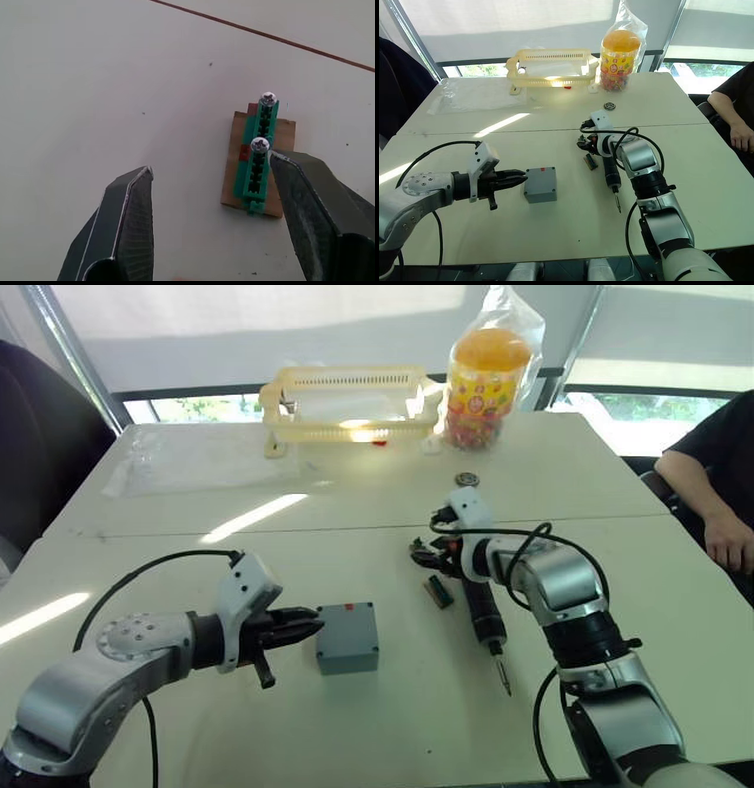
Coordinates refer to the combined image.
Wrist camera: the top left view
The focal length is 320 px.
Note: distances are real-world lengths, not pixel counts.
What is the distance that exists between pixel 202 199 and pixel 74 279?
0.075 metres

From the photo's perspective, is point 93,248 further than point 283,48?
No

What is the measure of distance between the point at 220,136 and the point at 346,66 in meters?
0.071

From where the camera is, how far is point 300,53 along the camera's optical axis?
16.0 centimetres

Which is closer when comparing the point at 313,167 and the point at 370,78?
the point at 313,167

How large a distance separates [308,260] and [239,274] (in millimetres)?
48

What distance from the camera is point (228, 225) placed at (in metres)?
0.126

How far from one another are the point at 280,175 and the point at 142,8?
124 millimetres

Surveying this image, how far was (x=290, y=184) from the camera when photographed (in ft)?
0.283

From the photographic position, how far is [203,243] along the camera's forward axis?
12.2 centimetres

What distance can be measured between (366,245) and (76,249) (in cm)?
5.8

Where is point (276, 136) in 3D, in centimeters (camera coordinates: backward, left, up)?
(-13.6, -3.7, 0.2)

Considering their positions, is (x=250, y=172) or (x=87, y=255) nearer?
(x=87, y=255)

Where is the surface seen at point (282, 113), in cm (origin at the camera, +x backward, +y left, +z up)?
(-14.6, -4.3, 1.2)

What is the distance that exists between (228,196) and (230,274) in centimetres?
2.9

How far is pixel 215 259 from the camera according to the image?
0.119 m

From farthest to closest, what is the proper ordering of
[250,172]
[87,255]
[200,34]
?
[200,34]
[250,172]
[87,255]

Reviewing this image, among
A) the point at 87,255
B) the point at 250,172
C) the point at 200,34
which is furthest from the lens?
the point at 200,34

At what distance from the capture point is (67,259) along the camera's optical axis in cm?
6.6

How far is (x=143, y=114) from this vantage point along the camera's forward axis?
148 mm

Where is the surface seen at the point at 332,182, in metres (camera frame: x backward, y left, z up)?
(-0.074, -0.033, -0.010)

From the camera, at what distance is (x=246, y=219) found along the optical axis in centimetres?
12.6

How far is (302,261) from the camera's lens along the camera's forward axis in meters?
0.080
